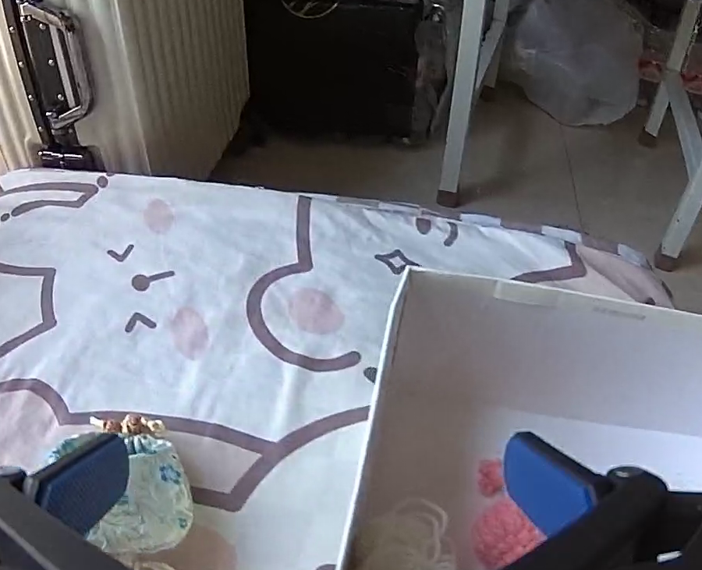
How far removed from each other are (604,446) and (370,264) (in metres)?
0.231

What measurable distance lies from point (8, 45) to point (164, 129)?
0.647 feet

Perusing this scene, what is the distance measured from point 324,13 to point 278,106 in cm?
17.2

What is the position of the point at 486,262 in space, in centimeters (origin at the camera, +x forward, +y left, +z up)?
(48.0, -11.4, 1.9)

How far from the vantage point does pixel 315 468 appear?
345mm

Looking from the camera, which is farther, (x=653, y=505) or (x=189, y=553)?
(x=189, y=553)

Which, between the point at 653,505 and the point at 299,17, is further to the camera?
the point at 299,17

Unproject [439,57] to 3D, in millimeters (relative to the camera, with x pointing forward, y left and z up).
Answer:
(808, -133, 336)

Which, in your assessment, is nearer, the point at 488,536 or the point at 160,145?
the point at 488,536

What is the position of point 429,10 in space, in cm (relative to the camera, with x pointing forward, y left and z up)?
(77.3, -11.7, 39.7)

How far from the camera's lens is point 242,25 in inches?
30.21

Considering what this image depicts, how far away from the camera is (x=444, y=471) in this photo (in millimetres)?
344

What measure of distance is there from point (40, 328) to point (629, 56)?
40.57 inches

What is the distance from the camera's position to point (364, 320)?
43.4cm

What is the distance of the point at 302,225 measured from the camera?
49.6cm

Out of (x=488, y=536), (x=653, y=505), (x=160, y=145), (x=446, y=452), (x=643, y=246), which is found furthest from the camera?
(x=643, y=246)

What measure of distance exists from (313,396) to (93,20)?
15.34 inches

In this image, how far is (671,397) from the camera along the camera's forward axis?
0.337 m

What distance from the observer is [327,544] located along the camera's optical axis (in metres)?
0.310

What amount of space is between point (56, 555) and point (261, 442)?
30.4 cm

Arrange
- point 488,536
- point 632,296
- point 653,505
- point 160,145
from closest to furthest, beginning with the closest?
point 653,505, point 488,536, point 632,296, point 160,145

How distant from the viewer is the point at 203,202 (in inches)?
20.15

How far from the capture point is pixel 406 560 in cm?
25.9
